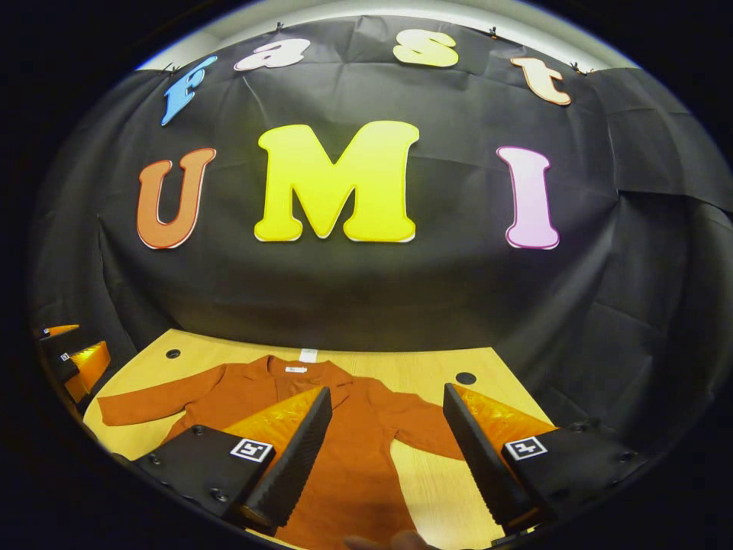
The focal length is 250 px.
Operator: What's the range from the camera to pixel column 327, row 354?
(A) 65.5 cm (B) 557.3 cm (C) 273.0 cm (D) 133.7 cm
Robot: A
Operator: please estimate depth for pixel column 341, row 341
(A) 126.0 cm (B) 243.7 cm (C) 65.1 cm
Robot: C
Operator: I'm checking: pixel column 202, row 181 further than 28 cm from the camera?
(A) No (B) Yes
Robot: B
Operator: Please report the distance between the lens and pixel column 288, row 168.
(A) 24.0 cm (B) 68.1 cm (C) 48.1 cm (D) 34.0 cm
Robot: C
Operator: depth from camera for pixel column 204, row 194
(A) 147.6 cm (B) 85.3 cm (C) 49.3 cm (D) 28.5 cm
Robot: C
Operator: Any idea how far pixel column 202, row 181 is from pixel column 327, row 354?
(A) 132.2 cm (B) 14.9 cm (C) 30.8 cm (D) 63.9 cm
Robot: D
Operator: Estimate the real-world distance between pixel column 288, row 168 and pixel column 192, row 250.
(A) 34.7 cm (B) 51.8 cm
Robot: A
